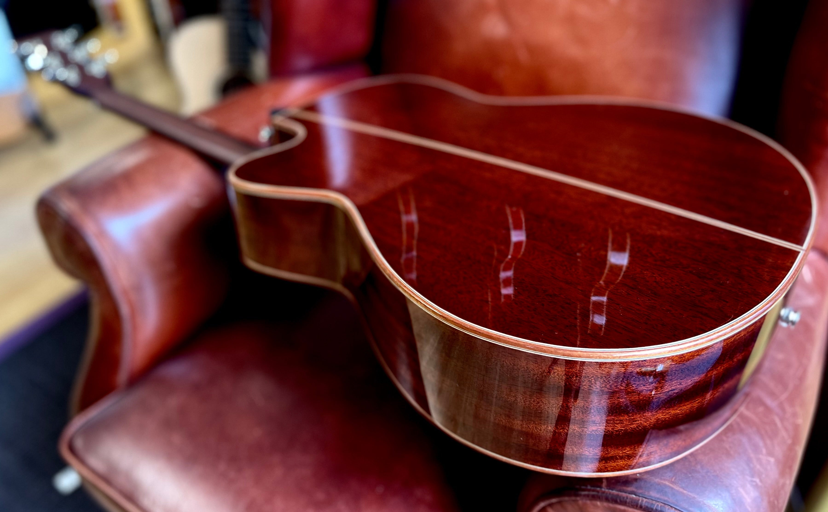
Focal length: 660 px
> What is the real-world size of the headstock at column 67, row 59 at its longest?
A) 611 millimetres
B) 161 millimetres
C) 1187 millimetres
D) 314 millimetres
B) 161 millimetres
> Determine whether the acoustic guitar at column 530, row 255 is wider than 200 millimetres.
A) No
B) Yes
B) Yes
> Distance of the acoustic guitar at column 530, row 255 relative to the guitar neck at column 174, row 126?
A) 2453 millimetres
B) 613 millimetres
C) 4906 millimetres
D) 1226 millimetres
B) 613 millimetres
